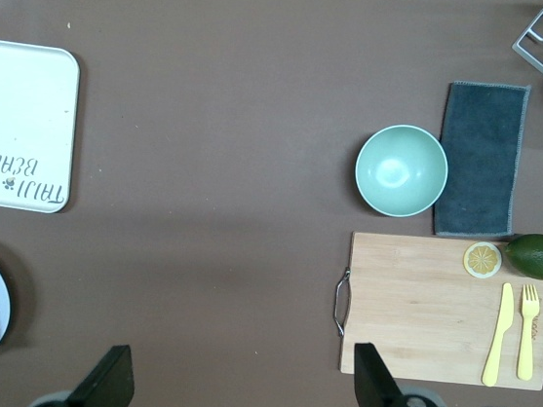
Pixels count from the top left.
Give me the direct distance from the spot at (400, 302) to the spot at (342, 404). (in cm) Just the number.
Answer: 20.5
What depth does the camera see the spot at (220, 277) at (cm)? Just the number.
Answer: 62.5
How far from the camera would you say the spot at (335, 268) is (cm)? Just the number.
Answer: 61.7
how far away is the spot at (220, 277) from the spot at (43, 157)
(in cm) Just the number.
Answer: 35.5
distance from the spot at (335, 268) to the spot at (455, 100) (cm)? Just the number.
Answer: 32.2
